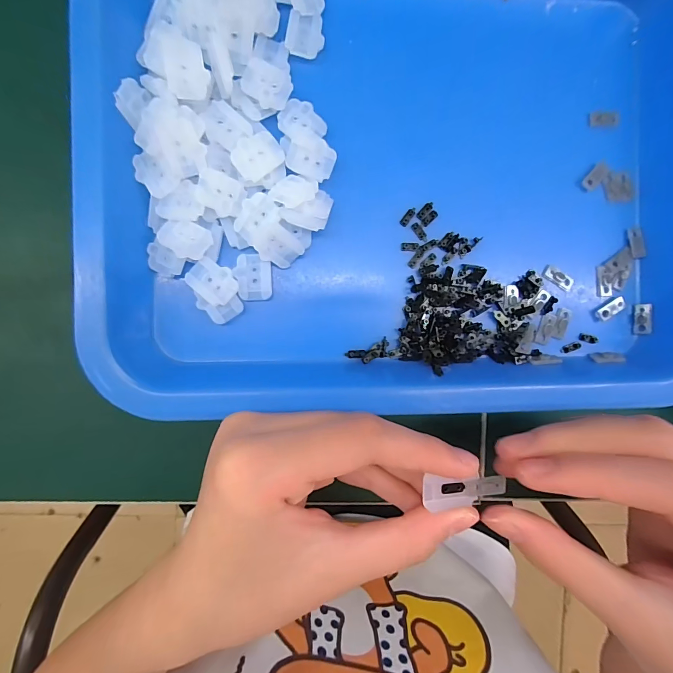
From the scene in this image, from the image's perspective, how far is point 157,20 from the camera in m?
0.164

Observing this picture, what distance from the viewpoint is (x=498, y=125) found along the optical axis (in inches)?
7.38

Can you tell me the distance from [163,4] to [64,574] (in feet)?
1.416

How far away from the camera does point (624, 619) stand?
0.421ft

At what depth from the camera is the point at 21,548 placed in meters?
0.860

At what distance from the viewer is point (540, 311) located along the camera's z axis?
0.612 ft

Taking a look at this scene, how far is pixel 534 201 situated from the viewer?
0.617ft

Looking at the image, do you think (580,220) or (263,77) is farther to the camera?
(580,220)

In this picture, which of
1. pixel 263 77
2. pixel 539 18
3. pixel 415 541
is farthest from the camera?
pixel 539 18

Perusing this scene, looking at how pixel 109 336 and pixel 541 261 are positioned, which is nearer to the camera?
pixel 109 336

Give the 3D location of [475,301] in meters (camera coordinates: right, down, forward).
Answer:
(0.068, -0.017, 0.183)

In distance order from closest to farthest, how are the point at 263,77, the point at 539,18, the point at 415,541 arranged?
the point at 415,541
the point at 263,77
the point at 539,18

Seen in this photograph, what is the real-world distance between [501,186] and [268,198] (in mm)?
117

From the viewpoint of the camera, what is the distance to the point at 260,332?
0.596ft

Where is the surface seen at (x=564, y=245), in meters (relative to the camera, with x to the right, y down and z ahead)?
(0.117, -0.047, 0.189)

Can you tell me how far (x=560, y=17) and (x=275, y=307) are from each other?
0.675 feet

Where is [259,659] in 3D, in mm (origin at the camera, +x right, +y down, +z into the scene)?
(-50, 212, 243)

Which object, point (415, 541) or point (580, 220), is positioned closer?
point (415, 541)

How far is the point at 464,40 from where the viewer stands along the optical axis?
7.40 inches

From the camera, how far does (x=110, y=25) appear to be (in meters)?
0.153

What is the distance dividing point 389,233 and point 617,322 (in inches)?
5.07

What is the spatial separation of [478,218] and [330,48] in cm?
10.8

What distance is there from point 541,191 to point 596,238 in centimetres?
3.8
